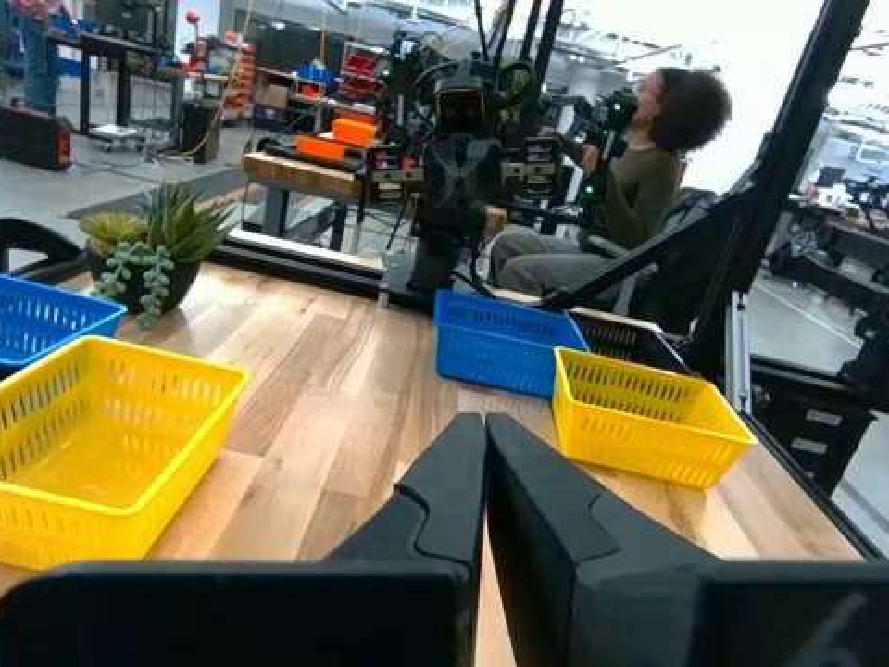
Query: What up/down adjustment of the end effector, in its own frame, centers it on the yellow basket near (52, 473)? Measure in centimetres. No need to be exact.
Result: Down 13 centimetres.
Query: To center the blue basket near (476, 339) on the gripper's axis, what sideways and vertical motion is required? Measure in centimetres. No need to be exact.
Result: Right 2 centimetres, down 13 centimetres.
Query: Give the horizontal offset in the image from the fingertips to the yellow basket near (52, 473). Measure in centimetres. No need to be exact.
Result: Left 23 centimetres.
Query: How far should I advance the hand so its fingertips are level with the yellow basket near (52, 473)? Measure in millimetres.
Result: 196 millimetres.
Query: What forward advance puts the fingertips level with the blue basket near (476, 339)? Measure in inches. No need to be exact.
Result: 17 inches.
